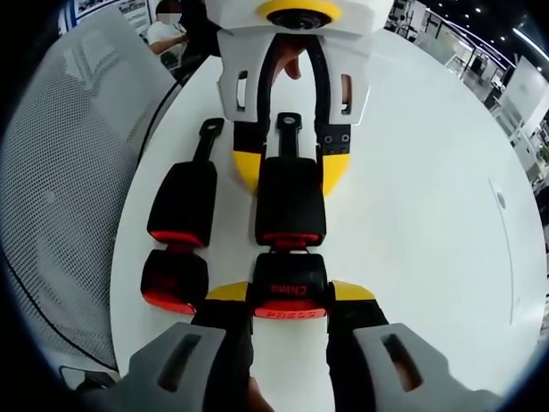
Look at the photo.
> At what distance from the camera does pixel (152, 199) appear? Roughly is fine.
It's roughly 17 centimeters from the lens.
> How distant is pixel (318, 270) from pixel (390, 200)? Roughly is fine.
Estimated: 12 centimeters.
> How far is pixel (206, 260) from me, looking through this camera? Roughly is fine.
Depth: 15 centimeters.
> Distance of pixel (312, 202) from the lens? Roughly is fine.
Estimated at 14 centimeters.
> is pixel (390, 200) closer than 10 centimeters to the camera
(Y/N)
N
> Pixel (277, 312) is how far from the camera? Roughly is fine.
Its depth is about 11 centimeters.
